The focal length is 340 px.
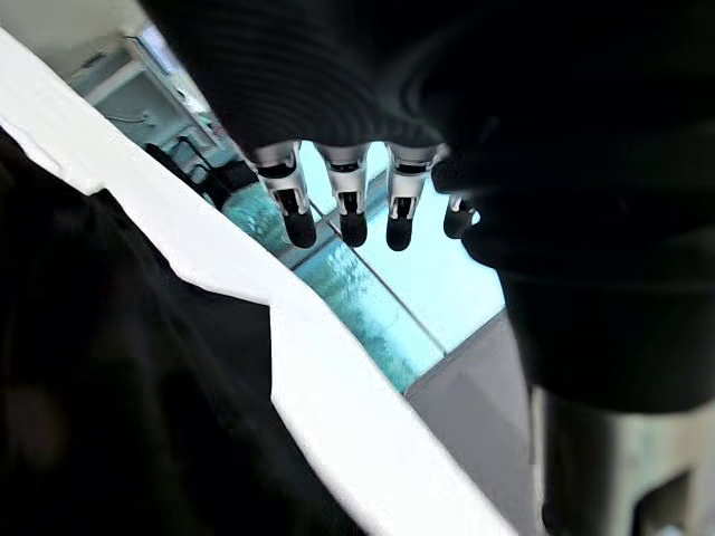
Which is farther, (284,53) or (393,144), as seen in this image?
(393,144)

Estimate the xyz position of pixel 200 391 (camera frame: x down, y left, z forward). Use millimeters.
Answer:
(56, 82, 167)

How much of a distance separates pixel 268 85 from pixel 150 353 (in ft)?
0.468

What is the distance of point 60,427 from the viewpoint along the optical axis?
0.425 feet

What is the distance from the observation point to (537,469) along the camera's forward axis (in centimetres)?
7.8

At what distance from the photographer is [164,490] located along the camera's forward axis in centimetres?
14.5

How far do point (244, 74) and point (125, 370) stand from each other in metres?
0.142

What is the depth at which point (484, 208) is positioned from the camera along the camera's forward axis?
64mm

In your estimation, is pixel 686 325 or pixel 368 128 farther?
pixel 368 128

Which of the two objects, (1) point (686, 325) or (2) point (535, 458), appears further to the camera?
(2) point (535, 458)

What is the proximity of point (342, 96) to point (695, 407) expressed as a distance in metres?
0.090

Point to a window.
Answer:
(425, 280)

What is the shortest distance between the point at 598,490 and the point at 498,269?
0.048 m

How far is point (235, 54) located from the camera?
66mm

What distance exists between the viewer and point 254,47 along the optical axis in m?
0.064

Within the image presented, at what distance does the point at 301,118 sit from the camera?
0.283 feet

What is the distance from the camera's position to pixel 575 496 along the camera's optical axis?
0.230 ft

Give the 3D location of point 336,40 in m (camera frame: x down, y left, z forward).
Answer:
(-0.042, 0.005, 0.060)
